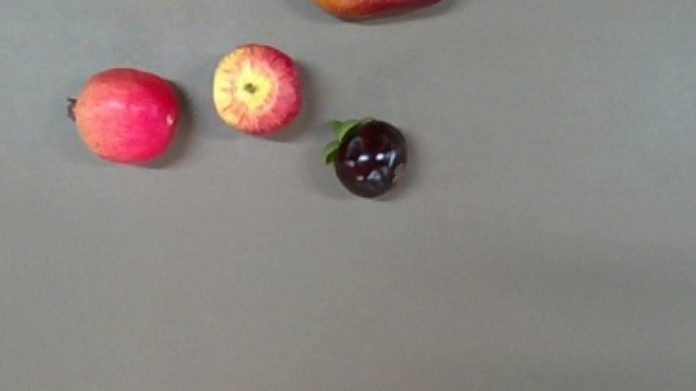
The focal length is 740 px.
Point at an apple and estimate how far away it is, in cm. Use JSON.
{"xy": [258, 101], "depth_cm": 55.5}
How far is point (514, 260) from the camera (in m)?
0.63
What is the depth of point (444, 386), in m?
0.65
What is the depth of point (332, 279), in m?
0.64
